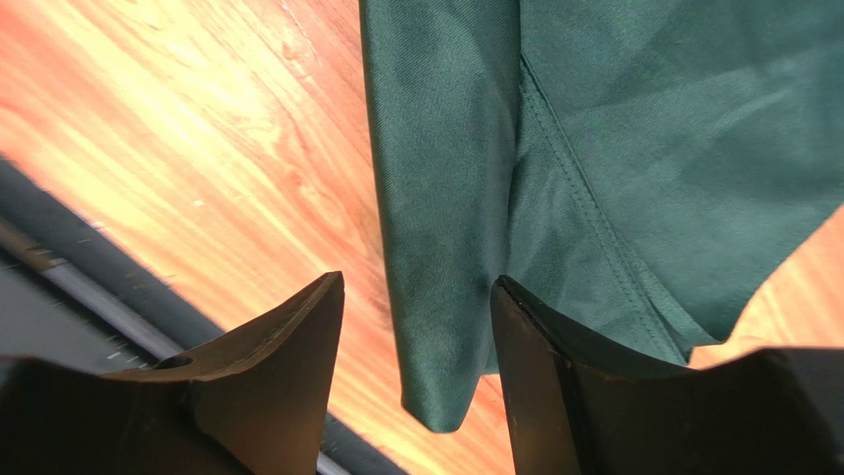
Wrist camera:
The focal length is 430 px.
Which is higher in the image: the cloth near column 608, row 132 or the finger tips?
In the image, the cloth near column 608, row 132 appears higher than the finger tips.
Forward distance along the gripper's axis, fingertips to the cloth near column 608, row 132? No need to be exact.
About 0.06 meters.
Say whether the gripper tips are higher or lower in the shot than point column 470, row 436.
In the shot, the gripper tips appear higher than point column 470, row 436.
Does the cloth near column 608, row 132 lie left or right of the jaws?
Confirmed: right.
